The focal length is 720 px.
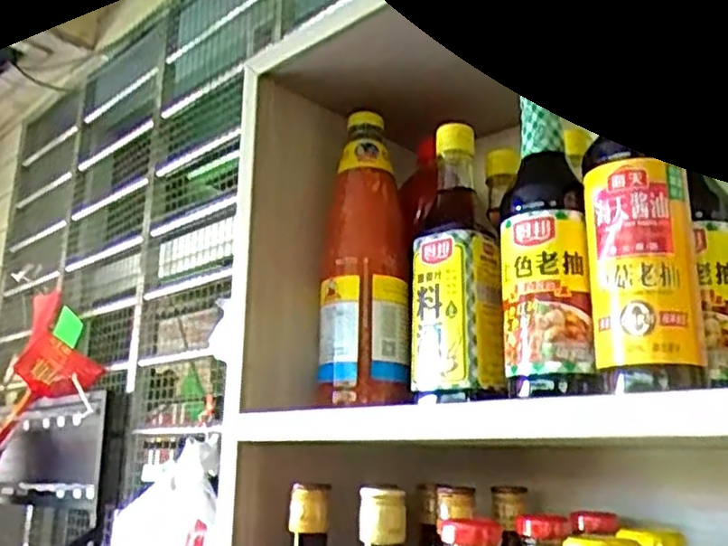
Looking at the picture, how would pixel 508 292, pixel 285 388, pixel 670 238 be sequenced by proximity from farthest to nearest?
pixel 285 388
pixel 508 292
pixel 670 238

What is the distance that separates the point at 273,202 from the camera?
0.640 m

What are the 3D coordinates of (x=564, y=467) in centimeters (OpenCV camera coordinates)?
(16.7, 16.3, 60.2)

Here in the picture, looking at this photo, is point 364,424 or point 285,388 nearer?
point 364,424

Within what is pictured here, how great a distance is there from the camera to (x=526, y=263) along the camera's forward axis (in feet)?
1.632

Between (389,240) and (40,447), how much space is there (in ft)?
4.510

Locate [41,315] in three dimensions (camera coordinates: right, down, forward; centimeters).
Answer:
(-91.8, 11.9, 204.4)

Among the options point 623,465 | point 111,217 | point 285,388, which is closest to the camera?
point 623,465

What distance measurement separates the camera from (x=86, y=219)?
2.731m

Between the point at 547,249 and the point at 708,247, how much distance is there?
0.397 feet

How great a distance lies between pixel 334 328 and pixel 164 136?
1.410m

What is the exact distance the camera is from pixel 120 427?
138.3 cm

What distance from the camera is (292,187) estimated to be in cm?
66.0

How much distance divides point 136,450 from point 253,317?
801 millimetres

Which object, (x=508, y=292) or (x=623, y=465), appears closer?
(x=508, y=292)

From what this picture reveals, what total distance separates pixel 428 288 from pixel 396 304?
0.036 m

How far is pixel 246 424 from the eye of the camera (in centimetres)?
56.0

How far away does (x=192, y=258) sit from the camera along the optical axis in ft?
7.429

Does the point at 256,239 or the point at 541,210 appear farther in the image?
the point at 256,239

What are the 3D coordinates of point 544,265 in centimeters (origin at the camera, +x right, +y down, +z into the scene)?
(12.3, -0.5, 49.0)

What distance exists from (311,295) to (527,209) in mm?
228

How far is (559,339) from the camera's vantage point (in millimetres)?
478

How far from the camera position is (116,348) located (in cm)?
166.2
